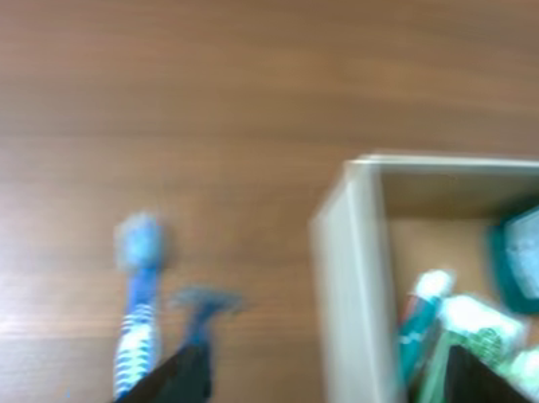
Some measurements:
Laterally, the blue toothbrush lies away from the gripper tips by 0.13m left.
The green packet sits 0.24m from the gripper's fingertips.
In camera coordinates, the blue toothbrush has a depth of 0.30m.
